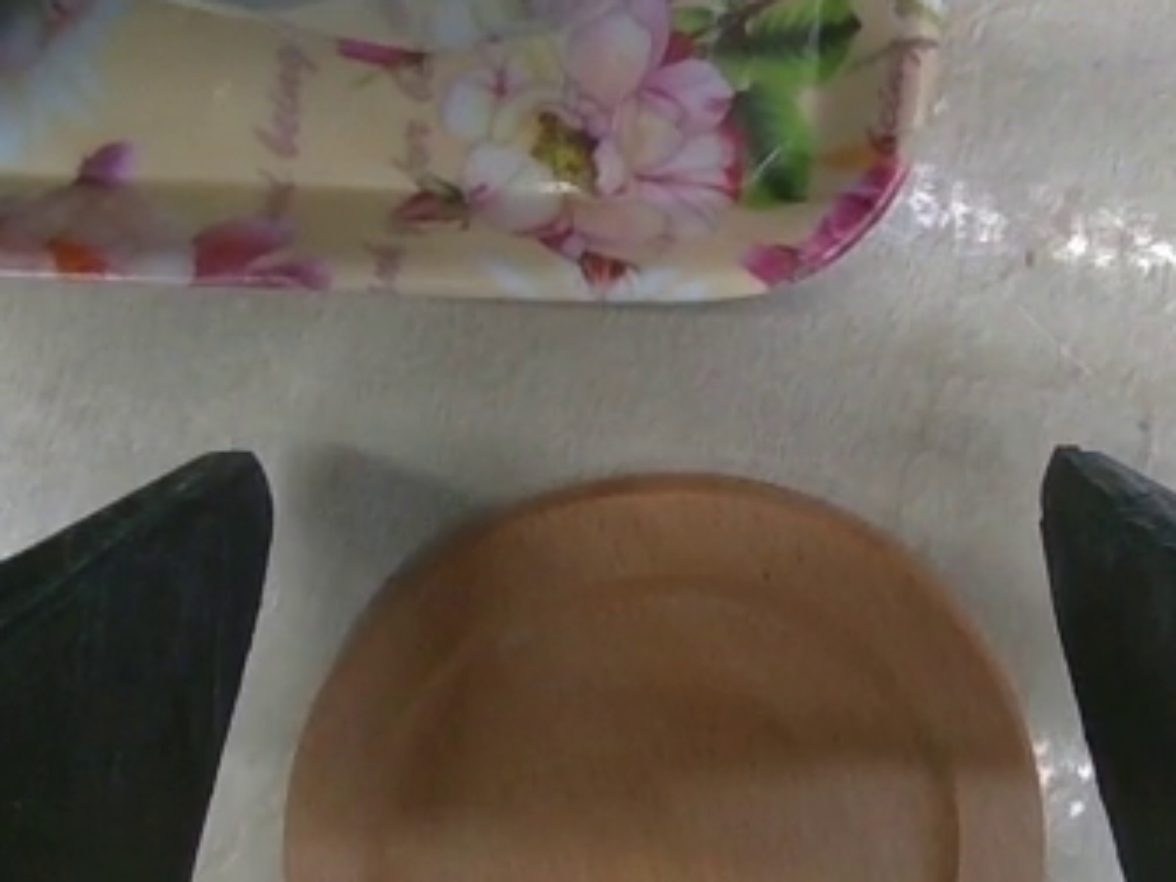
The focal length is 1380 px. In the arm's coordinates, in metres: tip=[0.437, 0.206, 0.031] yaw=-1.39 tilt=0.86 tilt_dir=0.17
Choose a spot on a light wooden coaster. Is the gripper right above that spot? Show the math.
Light wooden coaster: pixel (663, 803)
Spot straight below the gripper: (652, 471)
Offset right in the image ≈ 0.002 m
Offset up in the image ≈ -0.040 m
Image right, in the arm's axes = (cos(yaw), sin(yaw)) = (cos(-1.39), sin(-1.39)) = (0.180, -0.984)
Image up, in the arm's axes = (-sin(yaw), cos(yaw)) = (0.984, 0.180)
Move = offset right × image right + offset up × image up = 0.002 × (0.180, -0.984) + (-0.040) × (0.984, 0.180) = (-0.039, -0.009) m
Goal = tip + move = (0.437, 0.206) + (-0.039, -0.009) = (0.398, 0.197) m
Distance to move = √((-0.039)² + (-0.009)²) = 0.040 m
Lined up (within 0.02 m)? 0.040 ≥ 0.02, so no
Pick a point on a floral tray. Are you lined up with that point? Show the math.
Floral tray: pixel (687, 141)
Spot straight below the gripper: (652, 471)
Offset right in the image ≈ 0.005 m
Offset up in the image ≈ 0.039 m
Image right, in the arm's axes = (cos(yaw), sin(yaw)) = (cos(-1.39), sin(-1.39)) = (0.180, -0.984)
Image up, in the arm's axes = (-sin(yaw), cos(yaw)) = (0.984, 0.180)
Move = offset right × image right + offset up × image up = 0.005 × (0.180, -0.984) + 0.039 × (0.984, 0.180) = (0.039, 0.002) m
Goal = tip + move = (0.437, 0.206) + (0.039, 0.002) = (0.476, 0.208) m
Distance to move = √(0.039² + 0.002²) = 0.039 m
Lined up (within 0.02 m)? 0.039 ≥ 0.02, so no
